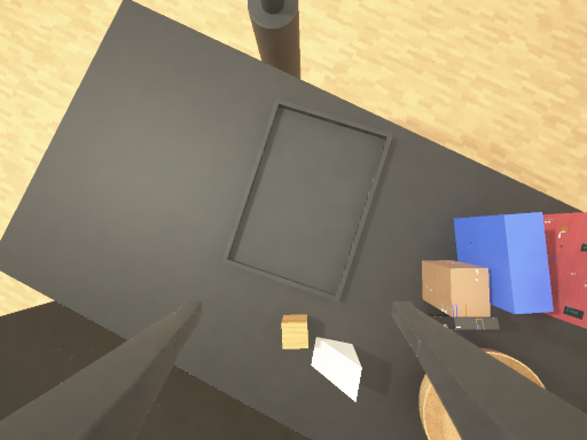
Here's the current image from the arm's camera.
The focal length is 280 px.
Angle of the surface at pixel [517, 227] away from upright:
90 degrees
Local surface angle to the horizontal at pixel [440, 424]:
43 degrees
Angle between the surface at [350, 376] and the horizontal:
52 degrees
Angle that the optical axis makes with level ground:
87 degrees
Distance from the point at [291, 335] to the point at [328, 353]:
7 cm
